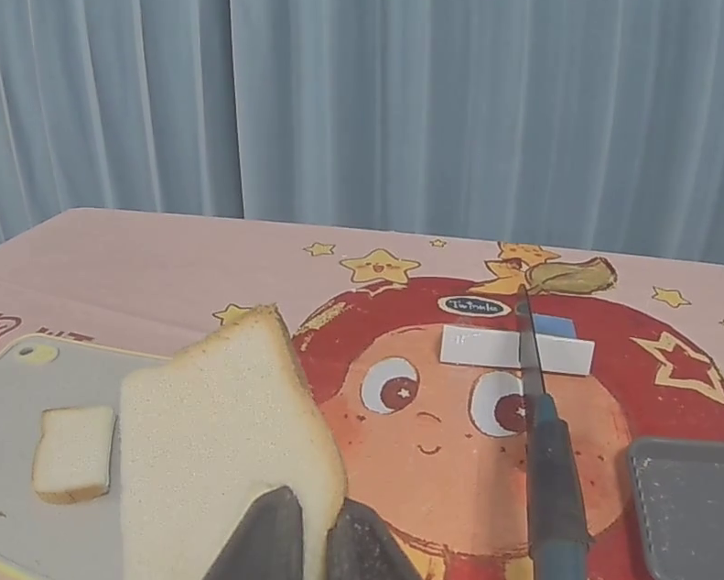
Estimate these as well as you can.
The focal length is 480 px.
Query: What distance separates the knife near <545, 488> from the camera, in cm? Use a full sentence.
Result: The knife near <545, 488> sits 19.2 cm from the camera.
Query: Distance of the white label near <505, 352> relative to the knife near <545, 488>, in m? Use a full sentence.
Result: The real-world distance between the knife near <545, 488> and the white label near <505, 352> is approximately 0.168 m.
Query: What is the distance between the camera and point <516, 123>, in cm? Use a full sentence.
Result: In camera coordinates, point <516, 123> has a depth of 93.7 cm.
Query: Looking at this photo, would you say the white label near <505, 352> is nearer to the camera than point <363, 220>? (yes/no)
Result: yes
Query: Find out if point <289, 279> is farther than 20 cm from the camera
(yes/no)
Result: yes
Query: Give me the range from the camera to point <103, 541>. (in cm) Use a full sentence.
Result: The range from the camera to point <103, 541> is 21.6 cm.
